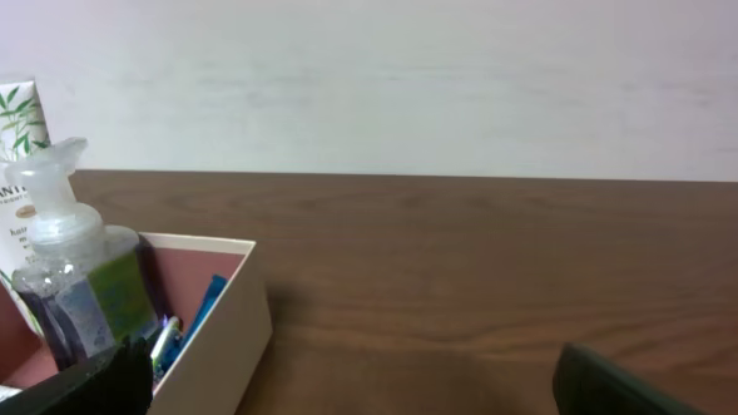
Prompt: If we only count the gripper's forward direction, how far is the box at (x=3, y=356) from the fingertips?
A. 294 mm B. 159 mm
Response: B

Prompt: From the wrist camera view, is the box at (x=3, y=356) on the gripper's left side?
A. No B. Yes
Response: B

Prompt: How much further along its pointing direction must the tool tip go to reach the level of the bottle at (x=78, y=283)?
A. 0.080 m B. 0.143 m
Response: B

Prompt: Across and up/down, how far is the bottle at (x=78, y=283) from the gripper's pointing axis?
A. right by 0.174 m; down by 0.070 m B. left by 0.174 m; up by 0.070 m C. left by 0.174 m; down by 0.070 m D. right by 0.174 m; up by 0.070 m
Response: C

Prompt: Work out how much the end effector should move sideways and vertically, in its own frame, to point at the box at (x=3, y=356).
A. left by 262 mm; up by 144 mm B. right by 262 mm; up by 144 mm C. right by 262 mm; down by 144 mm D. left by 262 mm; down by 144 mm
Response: D

